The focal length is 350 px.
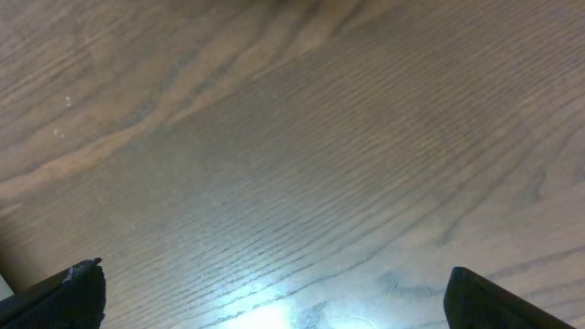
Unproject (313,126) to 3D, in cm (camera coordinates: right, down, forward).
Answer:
(1.6, -2.9, 27.0)

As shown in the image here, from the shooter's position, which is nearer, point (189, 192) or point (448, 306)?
point (448, 306)

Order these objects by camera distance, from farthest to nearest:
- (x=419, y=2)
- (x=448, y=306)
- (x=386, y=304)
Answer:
(x=386, y=304), (x=419, y=2), (x=448, y=306)

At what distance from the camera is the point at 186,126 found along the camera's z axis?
271 mm

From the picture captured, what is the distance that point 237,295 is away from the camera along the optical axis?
28.3cm

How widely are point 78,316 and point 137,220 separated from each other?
210mm

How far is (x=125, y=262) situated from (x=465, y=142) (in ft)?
0.930

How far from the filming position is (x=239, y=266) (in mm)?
280

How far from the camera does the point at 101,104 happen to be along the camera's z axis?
0.269m

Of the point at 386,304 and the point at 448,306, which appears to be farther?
the point at 386,304

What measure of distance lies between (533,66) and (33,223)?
409mm

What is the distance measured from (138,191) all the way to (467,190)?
255 millimetres

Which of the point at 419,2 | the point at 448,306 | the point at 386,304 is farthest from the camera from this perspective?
the point at 386,304

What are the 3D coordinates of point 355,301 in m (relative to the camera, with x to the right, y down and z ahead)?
(0.049, 0.108, 0.282)

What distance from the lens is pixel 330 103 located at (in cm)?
26.9

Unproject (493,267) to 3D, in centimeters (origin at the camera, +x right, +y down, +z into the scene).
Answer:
(15.4, 7.9, 27.9)

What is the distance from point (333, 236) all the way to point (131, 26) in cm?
22.6

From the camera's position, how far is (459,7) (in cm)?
26.2

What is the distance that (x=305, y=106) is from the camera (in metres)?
0.269

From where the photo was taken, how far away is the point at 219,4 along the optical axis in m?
0.262

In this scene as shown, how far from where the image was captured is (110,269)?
11.08 inches

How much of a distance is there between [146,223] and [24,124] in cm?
12.8
